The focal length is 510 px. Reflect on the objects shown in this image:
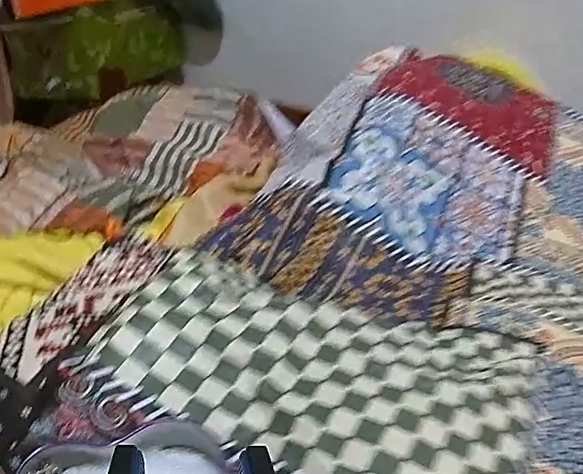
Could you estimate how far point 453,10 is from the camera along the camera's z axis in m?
1.250

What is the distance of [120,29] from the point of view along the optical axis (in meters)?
1.380

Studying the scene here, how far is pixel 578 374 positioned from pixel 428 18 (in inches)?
48.05

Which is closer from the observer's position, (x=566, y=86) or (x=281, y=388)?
(x=281, y=388)

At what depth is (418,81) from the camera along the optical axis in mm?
637

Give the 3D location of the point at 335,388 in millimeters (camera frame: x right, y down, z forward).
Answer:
(25, 80, 266)

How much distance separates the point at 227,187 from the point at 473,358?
1.240 ft

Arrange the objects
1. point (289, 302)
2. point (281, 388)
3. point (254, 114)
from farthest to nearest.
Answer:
point (254, 114), point (289, 302), point (281, 388)

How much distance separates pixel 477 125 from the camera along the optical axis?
0.602 meters

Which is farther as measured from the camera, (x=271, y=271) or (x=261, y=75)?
(x=261, y=75)

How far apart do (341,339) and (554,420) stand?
0.463ft

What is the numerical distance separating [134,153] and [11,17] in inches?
33.56

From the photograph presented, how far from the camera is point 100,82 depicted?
1142 mm

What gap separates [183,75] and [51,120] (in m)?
0.501

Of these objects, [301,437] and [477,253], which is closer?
[301,437]

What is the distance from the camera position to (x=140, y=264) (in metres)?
0.369

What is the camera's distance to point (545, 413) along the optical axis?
0.264 metres

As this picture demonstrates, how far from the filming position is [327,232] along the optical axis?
0.484 meters

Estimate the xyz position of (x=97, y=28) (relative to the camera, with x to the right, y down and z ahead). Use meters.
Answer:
(-0.511, -0.617, 1.309)

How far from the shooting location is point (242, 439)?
24.5 cm

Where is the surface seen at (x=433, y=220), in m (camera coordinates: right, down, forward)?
(0.149, -0.021, 0.526)

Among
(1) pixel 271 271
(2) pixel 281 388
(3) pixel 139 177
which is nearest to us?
(2) pixel 281 388

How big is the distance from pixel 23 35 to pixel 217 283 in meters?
1.434
